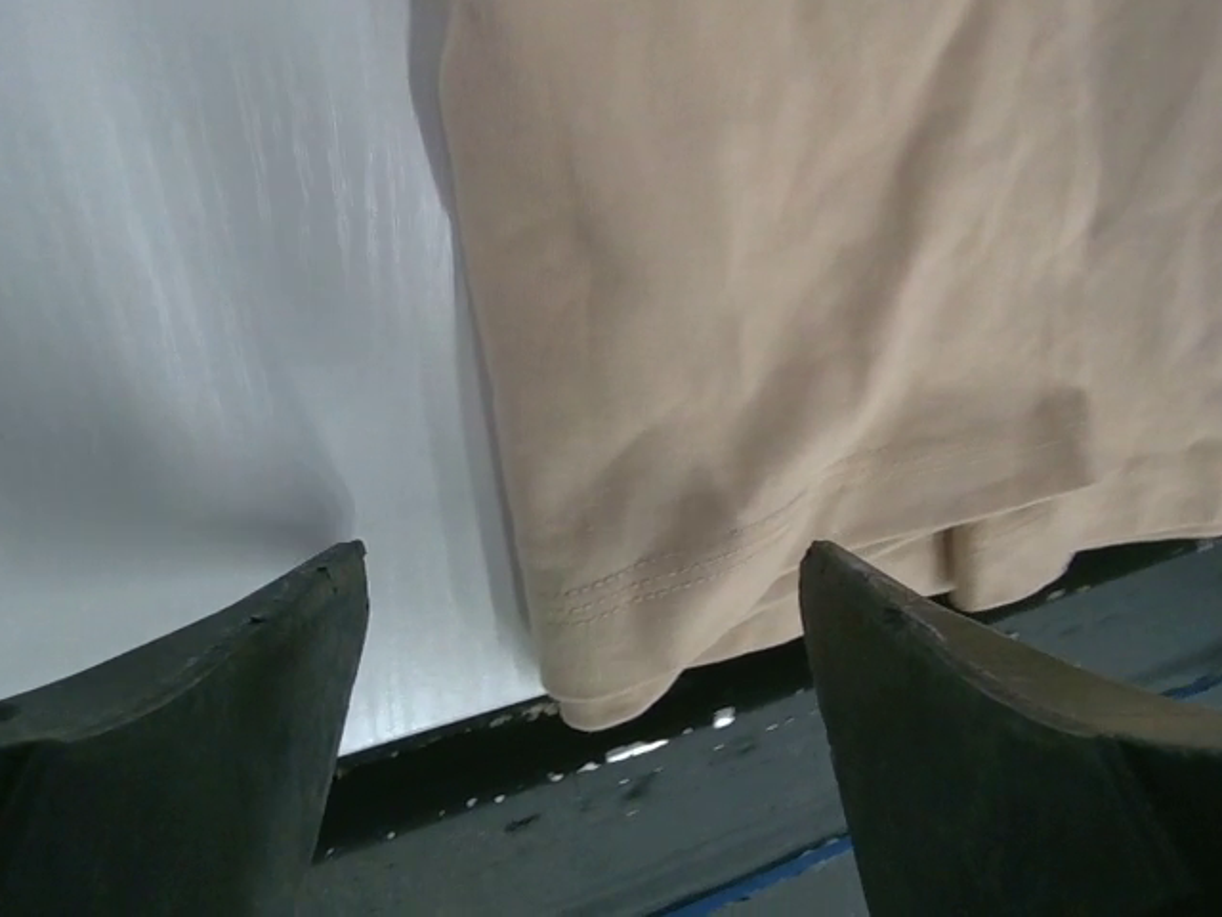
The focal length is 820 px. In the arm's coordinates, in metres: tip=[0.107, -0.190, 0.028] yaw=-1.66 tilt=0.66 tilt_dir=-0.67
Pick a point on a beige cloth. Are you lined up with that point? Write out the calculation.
Beige cloth: pixel (856, 224)
Where the gripper would land, going straight down: (548, 529)
Offset right in the picture: about 0.068 m
Offset up in the picture: about 0.057 m
Picture right, in the arm's axes = (cos(yaw), sin(yaw)) = (cos(-1.66), sin(-1.66)) = (-0.089, -0.996)
Picture up, in the arm's axes = (-sin(yaw), cos(yaw)) = (0.996, -0.089)
Move = offset right * picture right + offset up * picture up = 0.068 * (-0.089, -0.996) + 0.057 * (0.996, -0.089) = (0.051, -0.073) m
New position = tip + move = (0.107, -0.190) + (0.051, -0.073) = (0.158, -0.263) m
Distance to move = sqrt(0.051^2 + (-0.073)^2) = 0.089 m
Lined up (within 0.02 m)? 0.089 >= 0.02, so no
